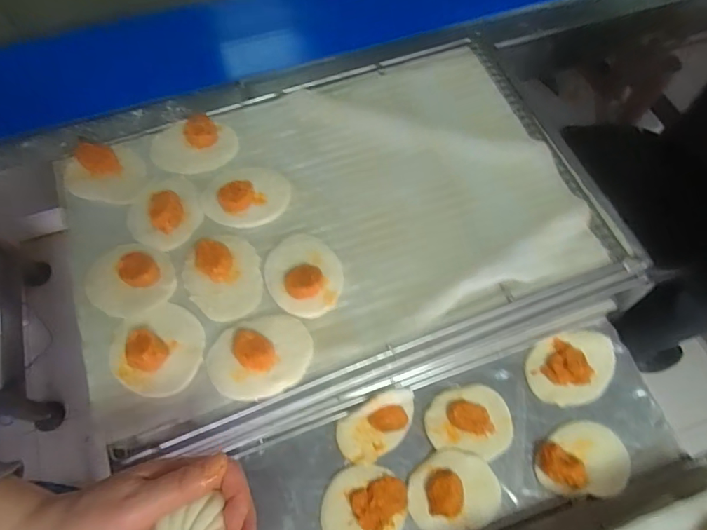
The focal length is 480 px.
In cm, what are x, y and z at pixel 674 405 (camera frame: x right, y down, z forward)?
(91.2, 40.0, 137.2)

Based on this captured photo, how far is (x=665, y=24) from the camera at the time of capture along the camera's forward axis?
844 mm

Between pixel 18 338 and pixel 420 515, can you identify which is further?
pixel 18 338

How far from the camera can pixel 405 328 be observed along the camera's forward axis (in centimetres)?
53.0

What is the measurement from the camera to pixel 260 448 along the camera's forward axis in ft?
1.791

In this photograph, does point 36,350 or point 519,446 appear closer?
point 519,446

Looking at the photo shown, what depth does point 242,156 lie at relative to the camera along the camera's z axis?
0.630 m

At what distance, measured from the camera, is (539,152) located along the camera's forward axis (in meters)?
0.624

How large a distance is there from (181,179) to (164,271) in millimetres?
127

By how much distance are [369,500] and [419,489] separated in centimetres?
5.9

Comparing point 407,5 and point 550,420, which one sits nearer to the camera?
point 550,420

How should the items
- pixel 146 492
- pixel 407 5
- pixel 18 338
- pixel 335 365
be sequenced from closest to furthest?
pixel 146 492
pixel 335 365
pixel 407 5
pixel 18 338

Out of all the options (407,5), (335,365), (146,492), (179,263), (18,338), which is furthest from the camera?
(18,338)

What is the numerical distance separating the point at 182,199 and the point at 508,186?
40.5 centimetres

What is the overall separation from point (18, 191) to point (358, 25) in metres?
0.663

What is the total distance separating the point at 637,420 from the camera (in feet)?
1.887

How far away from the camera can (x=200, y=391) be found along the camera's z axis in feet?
1.643

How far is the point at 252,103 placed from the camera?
67.6 centimetres

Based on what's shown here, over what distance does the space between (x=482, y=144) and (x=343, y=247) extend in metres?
0.237

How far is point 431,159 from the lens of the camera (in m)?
0.634

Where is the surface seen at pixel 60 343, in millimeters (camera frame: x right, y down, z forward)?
(-852, 227, 1403)

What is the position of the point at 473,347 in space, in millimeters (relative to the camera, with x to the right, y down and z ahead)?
(140, 96, 561)

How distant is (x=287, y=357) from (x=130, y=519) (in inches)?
9.36
